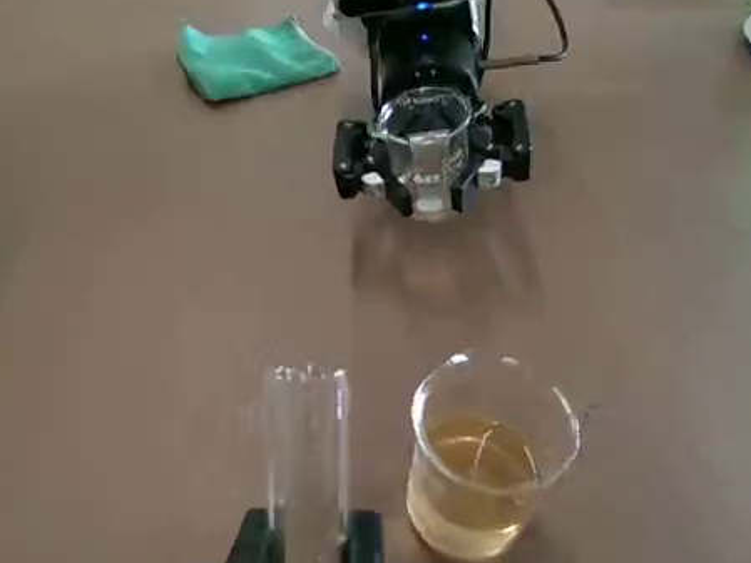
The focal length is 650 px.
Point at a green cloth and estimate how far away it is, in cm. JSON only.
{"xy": [260, 59], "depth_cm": 66.8}
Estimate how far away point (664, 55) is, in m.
0.704
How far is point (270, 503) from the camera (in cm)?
14.4
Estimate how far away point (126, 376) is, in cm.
43.4
